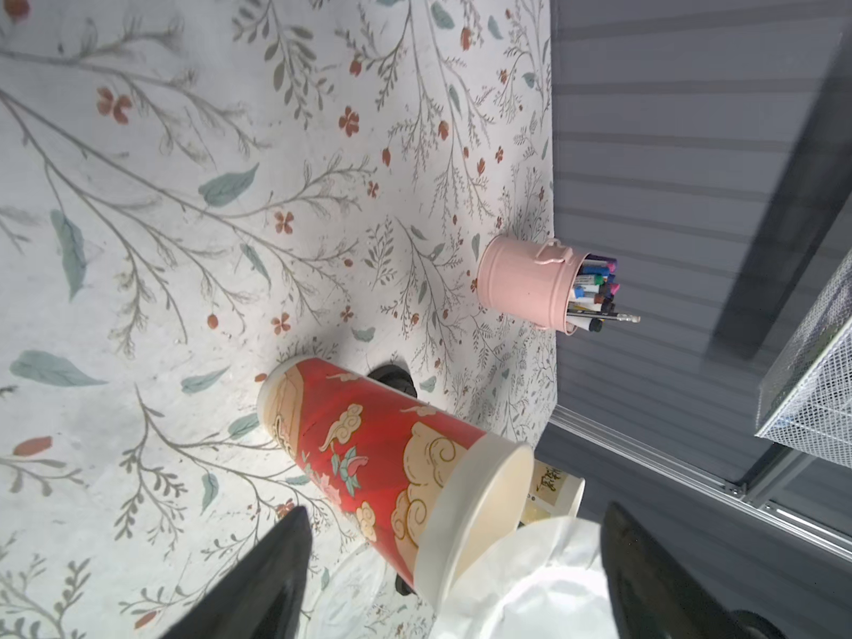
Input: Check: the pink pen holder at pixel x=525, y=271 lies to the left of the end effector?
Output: No
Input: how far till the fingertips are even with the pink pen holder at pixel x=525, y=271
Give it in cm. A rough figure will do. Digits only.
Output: 32
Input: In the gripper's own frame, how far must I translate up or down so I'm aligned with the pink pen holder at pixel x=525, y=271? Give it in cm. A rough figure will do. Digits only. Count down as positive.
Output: 5
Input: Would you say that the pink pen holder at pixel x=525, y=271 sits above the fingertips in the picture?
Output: Yes
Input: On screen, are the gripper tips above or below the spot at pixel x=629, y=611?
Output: Above
